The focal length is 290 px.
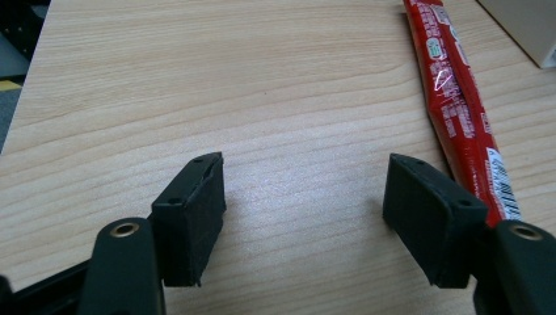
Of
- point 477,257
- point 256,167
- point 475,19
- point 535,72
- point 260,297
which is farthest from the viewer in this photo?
point 475,19

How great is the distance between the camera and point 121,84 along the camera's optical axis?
0.460 ft

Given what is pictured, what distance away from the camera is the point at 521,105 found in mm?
135

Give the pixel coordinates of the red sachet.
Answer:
(459, 112)

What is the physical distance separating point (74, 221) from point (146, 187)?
28mm

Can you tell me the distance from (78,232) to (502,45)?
22.3 cm

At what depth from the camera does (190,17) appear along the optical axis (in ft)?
0.546

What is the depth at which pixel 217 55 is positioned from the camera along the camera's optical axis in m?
0.150

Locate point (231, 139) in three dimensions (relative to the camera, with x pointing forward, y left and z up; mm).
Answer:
(124, 20, 8)

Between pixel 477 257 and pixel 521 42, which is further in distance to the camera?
pixel 521 42

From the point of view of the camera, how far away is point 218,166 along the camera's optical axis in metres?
0.087

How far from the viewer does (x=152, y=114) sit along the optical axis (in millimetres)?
131

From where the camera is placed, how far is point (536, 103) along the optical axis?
5.34 inches

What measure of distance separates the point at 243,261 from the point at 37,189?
0.289ft

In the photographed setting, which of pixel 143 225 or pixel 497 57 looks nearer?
pixel 143 225

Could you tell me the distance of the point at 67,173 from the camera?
0.381 ft

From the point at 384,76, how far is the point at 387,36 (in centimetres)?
3.2

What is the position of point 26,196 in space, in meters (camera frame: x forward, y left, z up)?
(0.111, 0.099, -0.015)
